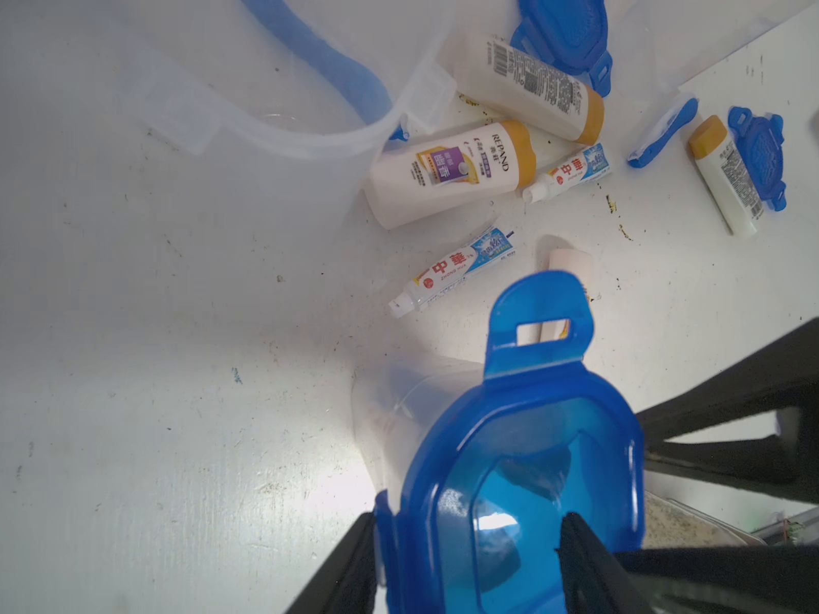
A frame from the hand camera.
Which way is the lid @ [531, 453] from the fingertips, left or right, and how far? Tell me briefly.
Should be 2.2 cm to the right.

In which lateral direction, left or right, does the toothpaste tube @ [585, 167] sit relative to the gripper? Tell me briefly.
Easy: right.

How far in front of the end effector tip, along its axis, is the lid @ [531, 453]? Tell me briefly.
1.2 cm forward.

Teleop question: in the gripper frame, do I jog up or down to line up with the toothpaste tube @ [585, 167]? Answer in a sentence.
Go up.

